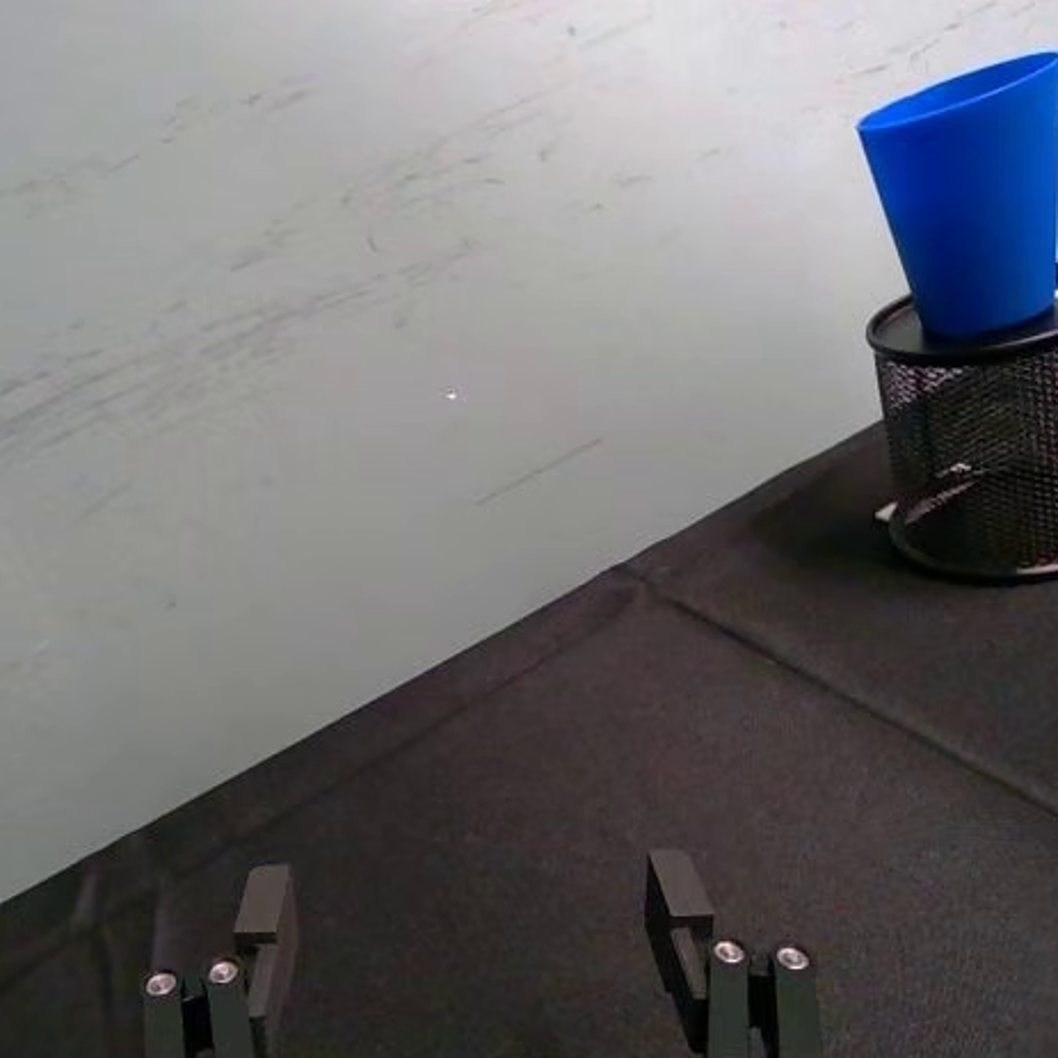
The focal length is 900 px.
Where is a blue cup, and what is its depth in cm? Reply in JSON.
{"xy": [963, 154], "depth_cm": 29.2}
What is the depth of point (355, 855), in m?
0.350
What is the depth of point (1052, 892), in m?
0.235
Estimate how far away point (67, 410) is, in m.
0.616
